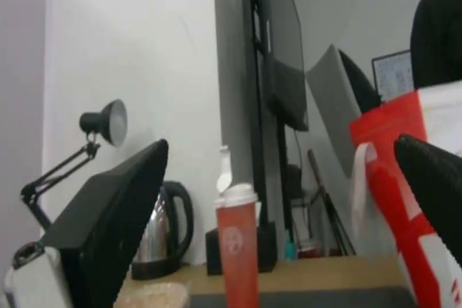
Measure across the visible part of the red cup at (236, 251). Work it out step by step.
Actual span ≈ 6.9 cm
Edge pixels: (220, 252), (256, 251)
Apparent span = √((256 − 220)² + (252 − 251)²) = 36 px
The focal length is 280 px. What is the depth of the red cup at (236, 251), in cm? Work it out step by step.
Distance = focal length × actual span ÷ apparent span = 280 × 6.9 ÷ 36 = 53.7 cm
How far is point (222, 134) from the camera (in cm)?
103.3
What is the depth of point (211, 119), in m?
1.04
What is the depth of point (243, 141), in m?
1.19
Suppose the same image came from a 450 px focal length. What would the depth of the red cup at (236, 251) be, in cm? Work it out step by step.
Distance = focal length × actual span ÷ apparent span = 450 × 6.9 ÷ 36 = 86.2 cm
